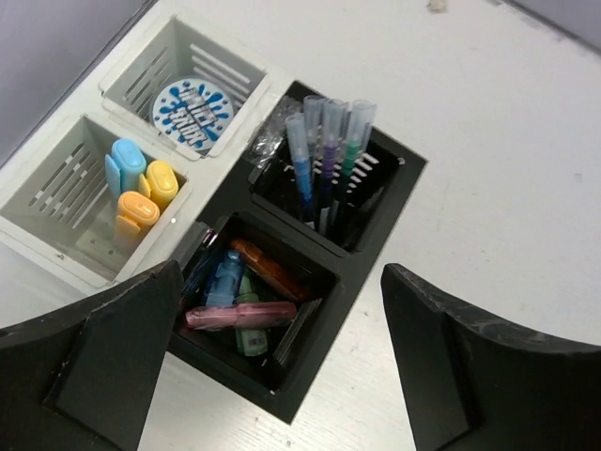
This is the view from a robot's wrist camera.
### How far are you from the blue marker at (295, 122)? Measure from the fingertips.
It's 4.6 inches.

